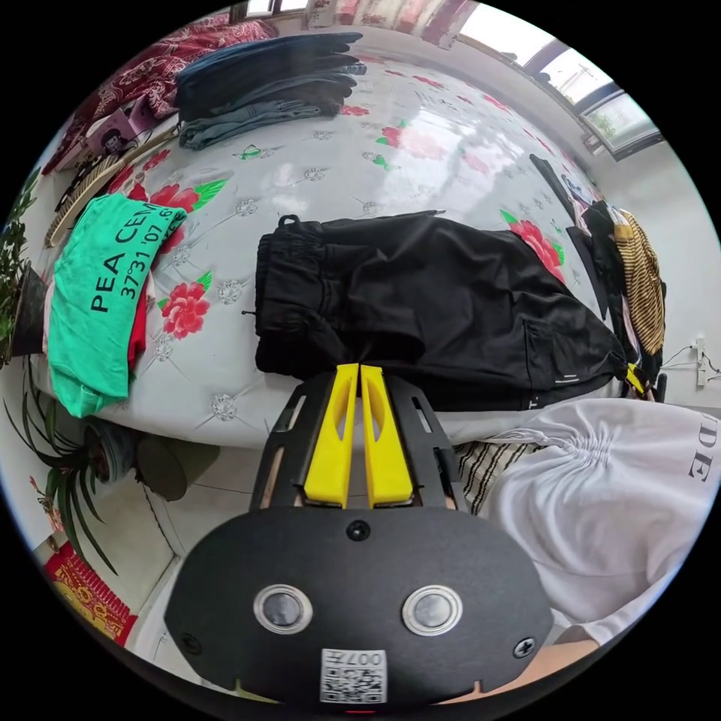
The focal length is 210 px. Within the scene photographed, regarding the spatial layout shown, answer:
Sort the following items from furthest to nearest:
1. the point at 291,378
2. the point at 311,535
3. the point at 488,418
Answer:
the point at 488,418, the point at 291,378, the point at 311,535

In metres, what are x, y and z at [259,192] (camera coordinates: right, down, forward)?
(-0.166, -0.279, 0.248)

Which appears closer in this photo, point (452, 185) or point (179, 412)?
point (179, 412)

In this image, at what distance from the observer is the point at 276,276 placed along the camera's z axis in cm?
20.9

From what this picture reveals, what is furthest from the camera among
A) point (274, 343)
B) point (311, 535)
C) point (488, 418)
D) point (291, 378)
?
point (488, 418)

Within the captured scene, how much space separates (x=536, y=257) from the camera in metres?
0.323

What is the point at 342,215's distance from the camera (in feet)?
0.894

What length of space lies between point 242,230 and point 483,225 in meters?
0.427

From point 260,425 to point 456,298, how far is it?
1.038 feet

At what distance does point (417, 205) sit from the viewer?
11.65 inches

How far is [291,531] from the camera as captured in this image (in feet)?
0.145

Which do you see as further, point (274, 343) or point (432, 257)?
point (432, 257)

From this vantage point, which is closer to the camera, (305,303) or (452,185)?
(305,303)

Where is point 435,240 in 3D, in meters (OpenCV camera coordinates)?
(0.107, -0.181, 0.265)

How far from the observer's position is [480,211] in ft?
1.055

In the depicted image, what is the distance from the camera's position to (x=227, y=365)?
0.235 meters

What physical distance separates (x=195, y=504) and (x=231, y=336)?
148.9 cm

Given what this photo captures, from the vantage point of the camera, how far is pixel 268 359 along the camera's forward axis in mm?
216

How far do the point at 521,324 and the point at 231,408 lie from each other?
46.1 centimetres

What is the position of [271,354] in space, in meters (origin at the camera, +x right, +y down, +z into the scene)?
(-0.097, -0.012, 0.214)

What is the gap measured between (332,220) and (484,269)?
252 millimetres

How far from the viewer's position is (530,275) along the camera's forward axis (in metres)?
0.311

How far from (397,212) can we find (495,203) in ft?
0.893
